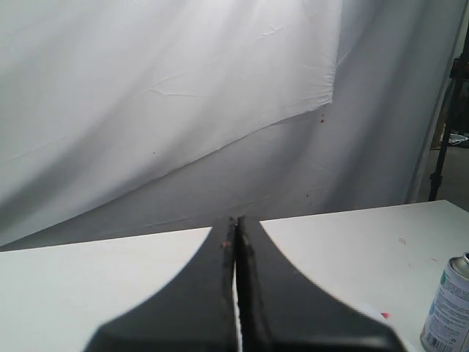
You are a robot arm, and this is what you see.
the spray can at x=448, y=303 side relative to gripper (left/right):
right
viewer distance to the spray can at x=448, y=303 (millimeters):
445
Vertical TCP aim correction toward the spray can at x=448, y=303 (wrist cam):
down
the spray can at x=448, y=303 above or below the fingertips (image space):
below
